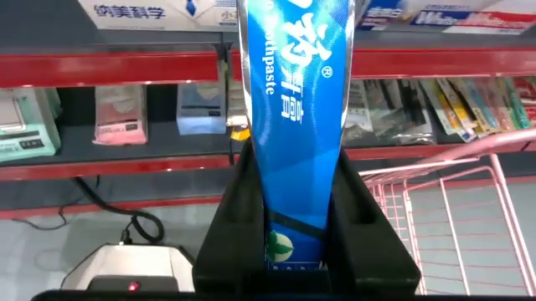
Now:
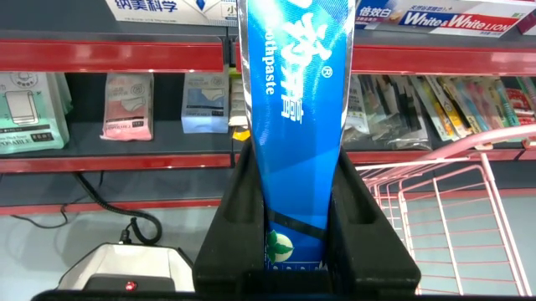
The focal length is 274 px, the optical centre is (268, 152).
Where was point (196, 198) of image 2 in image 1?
[197, 196]
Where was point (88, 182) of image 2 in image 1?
[86, 184]
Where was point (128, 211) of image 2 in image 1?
[128, 211]
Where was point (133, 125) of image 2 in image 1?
[127, 129]
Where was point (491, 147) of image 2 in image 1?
hidden
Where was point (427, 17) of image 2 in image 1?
[441, 16]
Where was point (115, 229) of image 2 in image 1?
[115, 228]
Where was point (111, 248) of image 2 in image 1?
[112, 249]
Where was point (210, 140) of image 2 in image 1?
[208, 142]
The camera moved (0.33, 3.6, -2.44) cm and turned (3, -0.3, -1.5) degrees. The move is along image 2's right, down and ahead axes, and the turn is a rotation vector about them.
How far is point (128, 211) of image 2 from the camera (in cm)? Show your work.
In image 1: (128, 211)
Lens distortion: small
Without the rotation = (128, 211) rotated by (-3, 0.3, 1.5) degrees = (126, 222)
Disparity in y = 222 - 211 = 11 px
Pixels from centre = 222 - 152 = 70 px
Depth = (focal length * move down - pixels from centre * move ahead) / disparity = (274 * 3.6 - 70 * (-2.44)) / 11 = (986.4 - (-170.8)) / 11 = 1157.2 / 11 = 105.2 cm
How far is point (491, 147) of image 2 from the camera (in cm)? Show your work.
In image 1: hidden, so can't triangulate
Depth by eye: about 78.5 cm
